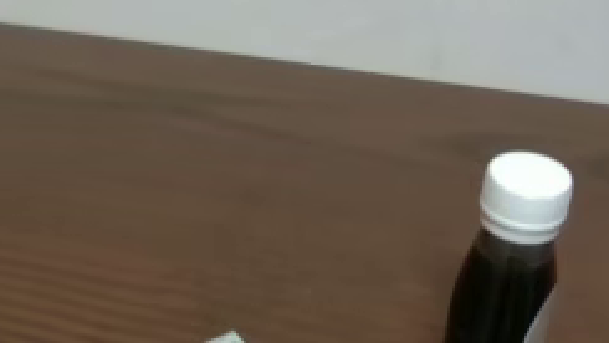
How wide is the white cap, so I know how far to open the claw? About 2.9 cm
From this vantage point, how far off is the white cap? About 27.0 cm
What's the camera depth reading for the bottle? About 28.6 cm
